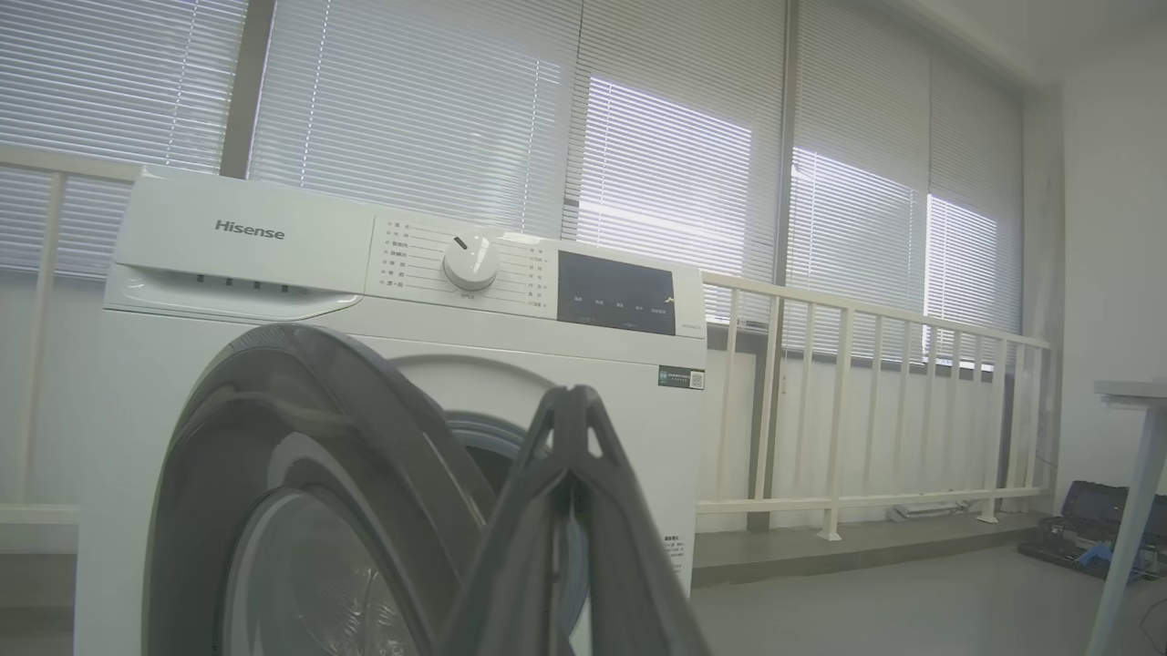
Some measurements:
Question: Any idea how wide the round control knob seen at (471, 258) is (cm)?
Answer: I'd estimate 5.1 centimetres.

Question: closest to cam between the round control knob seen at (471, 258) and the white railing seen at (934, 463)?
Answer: The round control knob, by the look of it.

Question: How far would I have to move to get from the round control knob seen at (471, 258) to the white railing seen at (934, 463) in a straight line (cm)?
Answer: It's about 198.7 centimetres.

